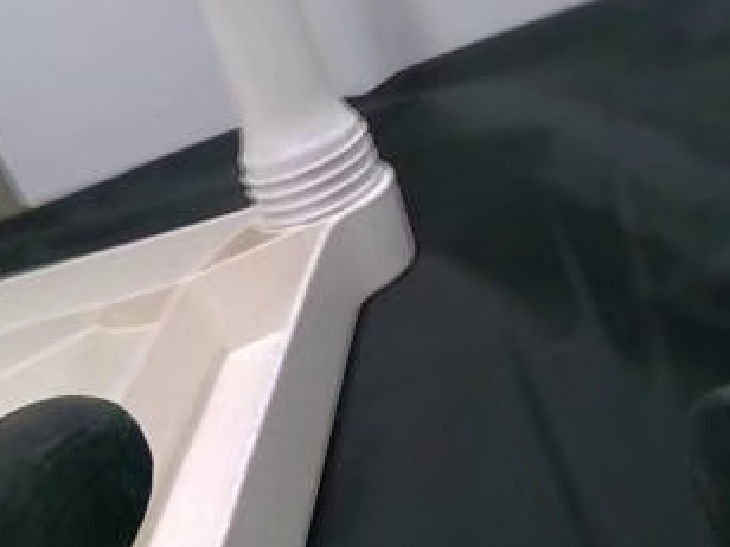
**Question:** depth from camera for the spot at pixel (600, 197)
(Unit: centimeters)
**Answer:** The camera is 32.1 cm from the spot at pixel (600, 197).

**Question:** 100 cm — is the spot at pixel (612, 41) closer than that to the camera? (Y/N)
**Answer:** Y.

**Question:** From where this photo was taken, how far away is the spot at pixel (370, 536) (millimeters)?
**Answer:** It's 210 mm away.

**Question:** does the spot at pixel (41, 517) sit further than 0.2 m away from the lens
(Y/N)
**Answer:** N.

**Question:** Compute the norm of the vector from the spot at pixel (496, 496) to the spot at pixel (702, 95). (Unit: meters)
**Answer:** ~0.224 m

